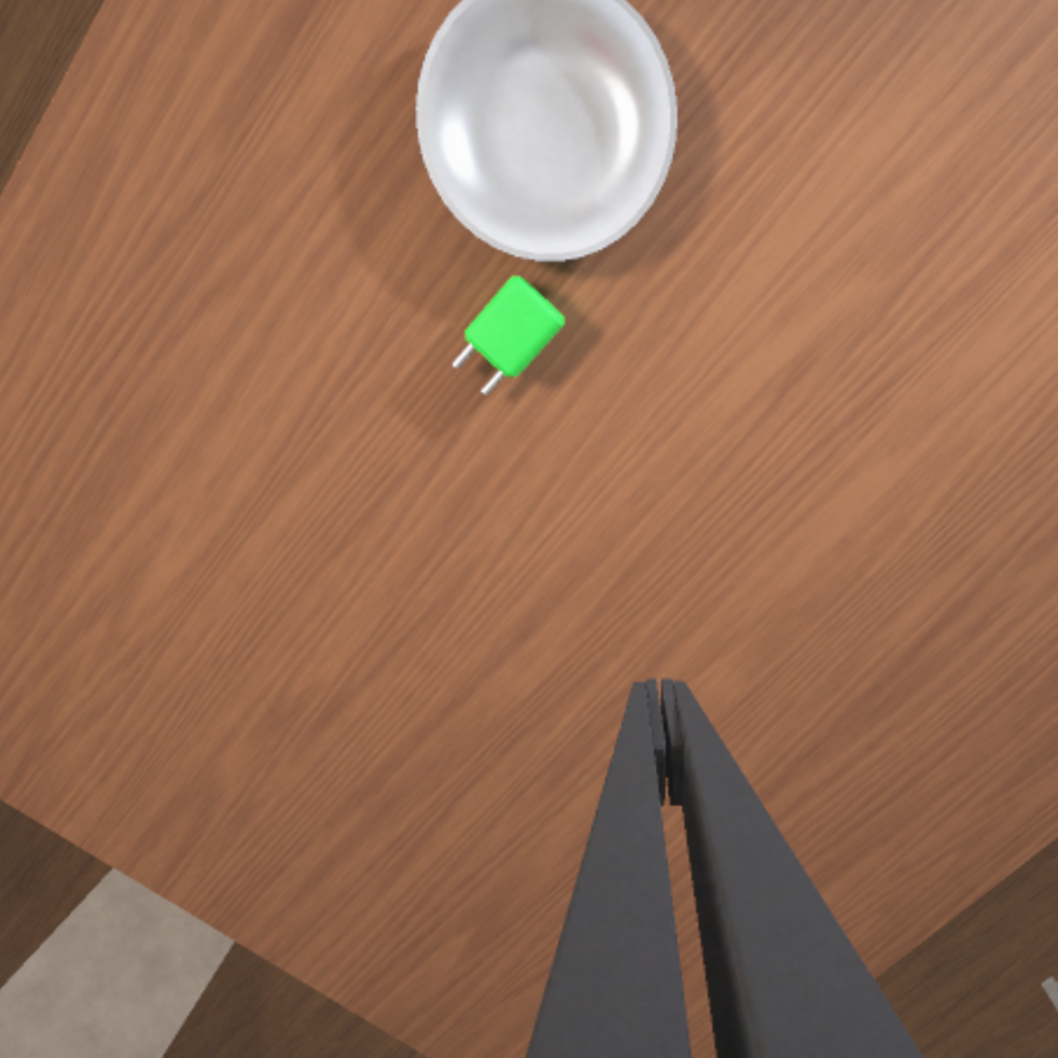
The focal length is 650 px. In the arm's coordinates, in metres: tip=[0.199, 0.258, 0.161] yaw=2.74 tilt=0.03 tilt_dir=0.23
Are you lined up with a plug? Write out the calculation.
Plug: at (512, 330)
Going straight down, the gripper lands at: (638, 470)
Gap right in the picture ≈ -0.060 m
Gap up in the picture ≈ 0.073 m
Picture right, in the arm's axes = (cos(yaw), sin(yaw)) = (cos(2.74), sin(2.74)) = (-0.920, 0.391)
Picture up, in the arm's axes = (-sin(yaw), cos(yaw)) = (-0.391, -0.920)
Move = gap right · picture right + gap up · picture up = -0.060 · (-0.920, 0.391) + 0.073 · (-0.391, -0.920) = (0.027, -0.091) m
Target = tip + move = (0.199, 0.258) + (0.027, -0.091) = (0.226, 0.167) m
Length of the move = √(0.027² + (-0.091)²) = 0.095 m
Lined up (within 0.02 m)? 0.095 ≥ 0.02, so no
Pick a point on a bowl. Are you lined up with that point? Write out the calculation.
Bowl: at (547, 115)
Going straight down, the gripper lands at: (638, 470)
Gap right in the picture ≈ -0.044 m
Gap up in the picture ≈ 0.169 m
Picture right, in the arm's axes = (cos(yaw), sin(yaw)) = (cos(2.74), sin(2.74)) = (-0.920, 0.391)
Picture up, in the arm's axes = (-sin(yaw), cos(yaw)) = (-0.391, -0.920)
Move = gap right · picture right + gap up · picture up = -0.044 · (-0.920, 0.391) + 0.169 · (-0.391, -0.920) = (-0.026, -0.173) m
Target = tip + move = (0.199, 0.258) + (-0.026, -0.173) = (0.173, 0.085) m
Length of the move = √((-0.026)² + (-0.173)²) = 0.175 m
Lined up (within 0.02 m)? 0.175 ≥ 0.02, so no
